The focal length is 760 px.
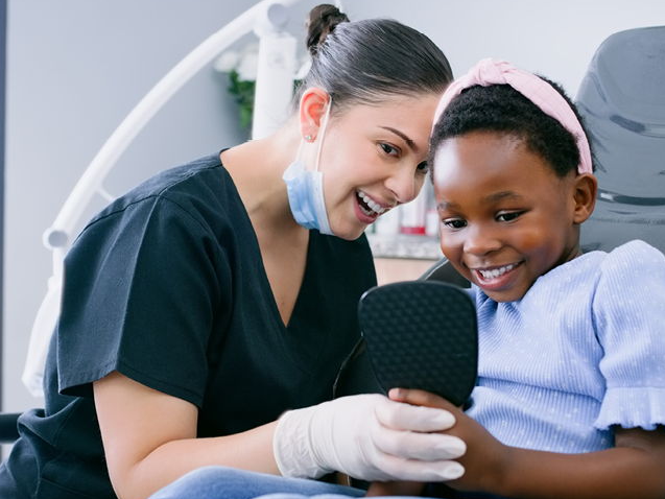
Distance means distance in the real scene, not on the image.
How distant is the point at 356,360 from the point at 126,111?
6.30ft

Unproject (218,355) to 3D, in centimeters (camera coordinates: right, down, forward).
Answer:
(-16, 14, 104)

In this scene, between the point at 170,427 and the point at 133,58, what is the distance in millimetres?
2167

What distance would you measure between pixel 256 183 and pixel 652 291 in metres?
0.61

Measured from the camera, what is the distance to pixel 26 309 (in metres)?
2.39

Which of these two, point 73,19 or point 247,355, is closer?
point 247,355

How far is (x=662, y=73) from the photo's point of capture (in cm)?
111

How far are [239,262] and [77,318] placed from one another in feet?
0.73

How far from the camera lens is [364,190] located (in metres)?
1.06

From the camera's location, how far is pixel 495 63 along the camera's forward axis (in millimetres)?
898

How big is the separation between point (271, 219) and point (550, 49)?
1797 millimetres

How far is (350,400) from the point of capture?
79 centimetres

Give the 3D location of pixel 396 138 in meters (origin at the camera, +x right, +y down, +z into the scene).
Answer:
(0.09, -0.15, 1.02)

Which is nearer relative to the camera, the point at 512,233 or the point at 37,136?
the point at 512,233

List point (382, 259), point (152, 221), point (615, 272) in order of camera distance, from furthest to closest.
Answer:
point (382, 259), point (152, 221), point (615, 272)

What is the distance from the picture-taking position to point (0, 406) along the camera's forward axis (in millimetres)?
2347

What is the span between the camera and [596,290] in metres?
0.77

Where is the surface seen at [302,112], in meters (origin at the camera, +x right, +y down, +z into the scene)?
(-0.04, -0.20, 1.12)

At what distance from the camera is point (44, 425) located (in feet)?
3.38

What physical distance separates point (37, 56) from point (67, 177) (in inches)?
15.6

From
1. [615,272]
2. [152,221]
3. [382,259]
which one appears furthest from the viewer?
[382,259]

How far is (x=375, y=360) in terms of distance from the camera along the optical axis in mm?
651
